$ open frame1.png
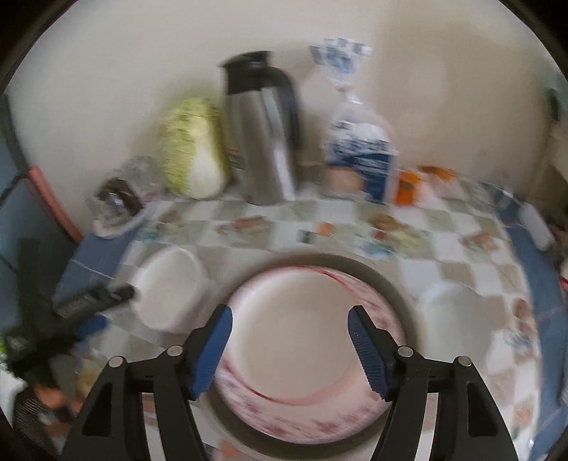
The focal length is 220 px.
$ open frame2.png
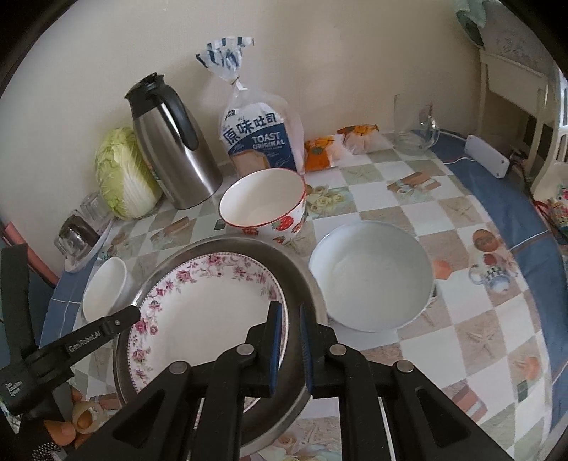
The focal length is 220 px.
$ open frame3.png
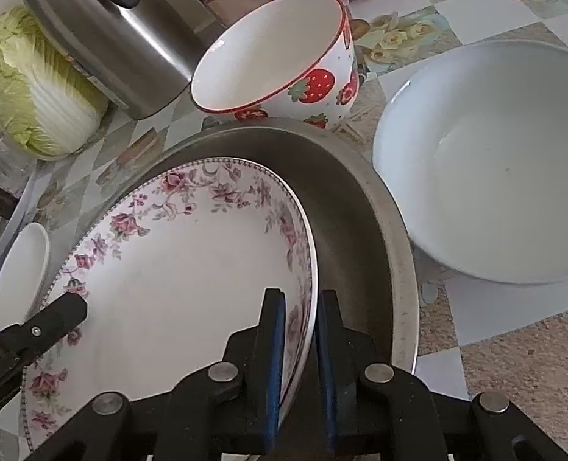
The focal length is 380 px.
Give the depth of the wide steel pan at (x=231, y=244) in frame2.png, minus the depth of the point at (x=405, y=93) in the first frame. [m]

-0.072 m

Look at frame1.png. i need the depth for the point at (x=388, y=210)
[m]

0.360 m

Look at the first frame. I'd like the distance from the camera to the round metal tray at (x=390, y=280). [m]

0.214 m

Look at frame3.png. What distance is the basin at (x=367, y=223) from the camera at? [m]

0.130 m

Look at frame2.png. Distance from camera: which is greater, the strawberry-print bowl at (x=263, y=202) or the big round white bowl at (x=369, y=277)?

The strawberry-print bowl

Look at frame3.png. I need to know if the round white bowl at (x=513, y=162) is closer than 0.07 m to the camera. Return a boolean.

False

